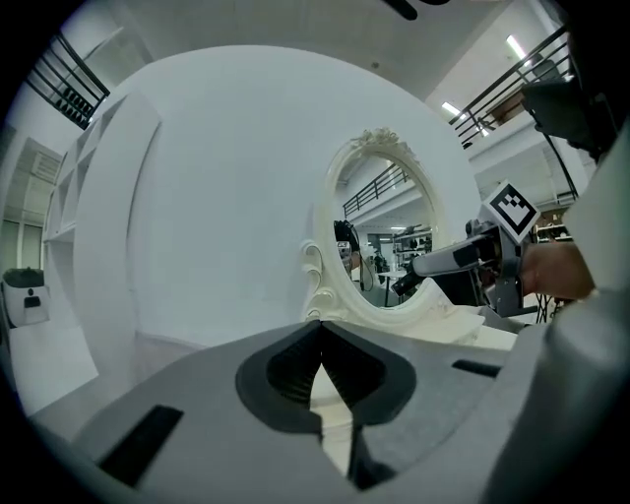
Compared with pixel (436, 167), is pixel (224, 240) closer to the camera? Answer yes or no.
yes
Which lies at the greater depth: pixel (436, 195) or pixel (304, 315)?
My answer is pixel (436, 195).
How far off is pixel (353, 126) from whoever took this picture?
The camera is 0.495 m from pixel (353, 126).
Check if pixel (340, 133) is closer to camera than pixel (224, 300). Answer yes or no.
no
